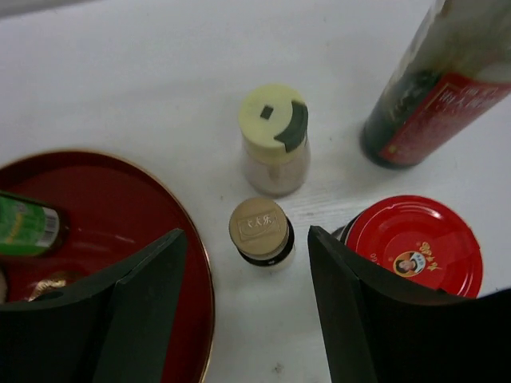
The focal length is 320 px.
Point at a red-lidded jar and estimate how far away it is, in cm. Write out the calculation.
Location: (412, 235)
Endpoints: (364, 211), (482, 270)
Apparent size = sqrt((482 - 364)^2 + (270 - 211)^2) = 132 px
True size: about 6.1 cm
Distance = focal length * true size / apparent size = 320 * 6.1 / 132 = 14.8 cm
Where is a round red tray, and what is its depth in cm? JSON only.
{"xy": [120, 209], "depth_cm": 30.9}
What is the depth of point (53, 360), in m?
0.058
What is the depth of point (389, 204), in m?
0.160
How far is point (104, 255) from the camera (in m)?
0.300
